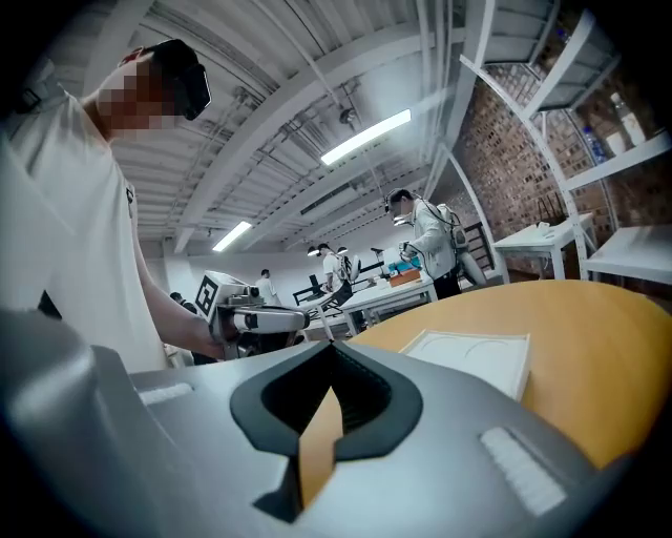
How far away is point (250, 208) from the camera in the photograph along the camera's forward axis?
2706 millimetres

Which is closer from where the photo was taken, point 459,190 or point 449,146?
point 449,146

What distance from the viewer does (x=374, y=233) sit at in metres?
4.22

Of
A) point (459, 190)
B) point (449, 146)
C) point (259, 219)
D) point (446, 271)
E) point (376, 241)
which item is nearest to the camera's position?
point (446, 271)

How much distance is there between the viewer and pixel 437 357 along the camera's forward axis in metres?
0.25

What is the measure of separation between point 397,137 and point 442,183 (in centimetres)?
150.9

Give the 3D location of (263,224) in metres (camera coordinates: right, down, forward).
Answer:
(-1.634, -0.960, 3.226)

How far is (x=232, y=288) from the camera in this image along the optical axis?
0.725ft

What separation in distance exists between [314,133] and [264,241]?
10.615ft

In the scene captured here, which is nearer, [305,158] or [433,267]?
[433,267]

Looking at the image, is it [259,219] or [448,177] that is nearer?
[448,177]

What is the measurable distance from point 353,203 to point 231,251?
327.7cm

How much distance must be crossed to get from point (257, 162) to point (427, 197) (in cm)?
430.8

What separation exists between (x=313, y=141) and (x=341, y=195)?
1513mm

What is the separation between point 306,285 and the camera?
451.0cm

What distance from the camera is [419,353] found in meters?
0.28

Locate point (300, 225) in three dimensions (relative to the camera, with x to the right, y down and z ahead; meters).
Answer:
(-1.000, -1.162, 4.168)

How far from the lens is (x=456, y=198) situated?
2519 mm

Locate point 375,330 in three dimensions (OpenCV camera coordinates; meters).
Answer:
(0.163, 0.269, 0.650)

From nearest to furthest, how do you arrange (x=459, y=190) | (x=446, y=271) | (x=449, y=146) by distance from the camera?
(x=446, y=271) → (x=449, y=146) → (x=459, y=190)

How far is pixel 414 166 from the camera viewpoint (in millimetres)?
3111

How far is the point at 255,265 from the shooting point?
3822 millimetres

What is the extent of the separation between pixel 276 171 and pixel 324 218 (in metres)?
2.18
